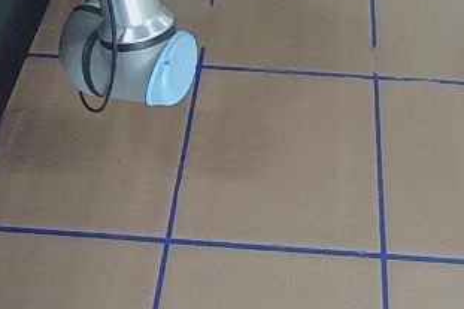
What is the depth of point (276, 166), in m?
1.110
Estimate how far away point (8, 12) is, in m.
1.359
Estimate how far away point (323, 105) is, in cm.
119.5
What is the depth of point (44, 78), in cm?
123.2
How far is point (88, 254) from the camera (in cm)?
100.6
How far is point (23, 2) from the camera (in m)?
1.440
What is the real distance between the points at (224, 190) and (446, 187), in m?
0.438
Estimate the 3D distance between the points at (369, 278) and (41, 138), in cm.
71.4
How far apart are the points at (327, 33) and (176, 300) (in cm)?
67.7
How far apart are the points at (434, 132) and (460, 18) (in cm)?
34.0
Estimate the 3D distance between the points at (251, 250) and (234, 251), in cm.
3.0
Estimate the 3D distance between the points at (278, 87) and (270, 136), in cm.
12.8
